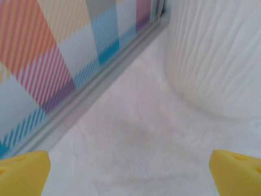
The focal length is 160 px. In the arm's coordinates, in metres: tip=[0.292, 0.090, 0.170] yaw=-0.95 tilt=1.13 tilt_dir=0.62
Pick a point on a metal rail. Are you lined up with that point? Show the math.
Metal rail: pixel (102, 81)
Where the gripper would land, going straight down: (128, 195)
Gap right in the picture ≈ -0.055 m
Gap up in the picture ≈ 0.210 m
Picture right, in the arm's axes = (cos(yaw), sin(yaw)) = (cos(-0.95), sin(-0.95)) = (0.582, -0.813)
Picture up, in the arm's axes = (-sin(yaw), cos(yaw)) = (0.813, 0.582)
Move = gap right × picture right + gap up × picture up = -0.055 × (0.582, -0.813) + 0.210 × (0.813, 0.582) = (0.139, 0.167) m
Goal = tip + move = (0.292, 0.090) + (0.139, 0.167) = (0.431, 0.257) m
Distance to move = √(0.139² + 0.167²) = 0.217 m
Lined up (within 0.02 m)? 0.217 ≥ 0.02, so no
